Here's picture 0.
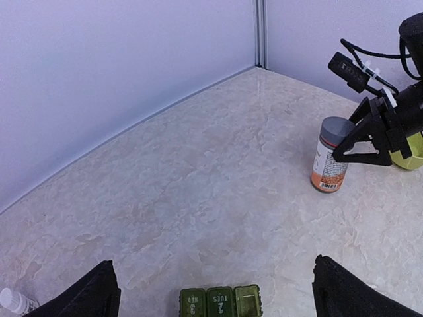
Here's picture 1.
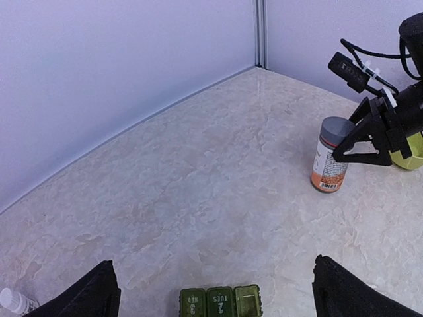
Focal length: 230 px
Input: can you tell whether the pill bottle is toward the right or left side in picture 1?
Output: Right
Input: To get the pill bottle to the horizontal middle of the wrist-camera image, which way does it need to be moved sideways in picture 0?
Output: Left
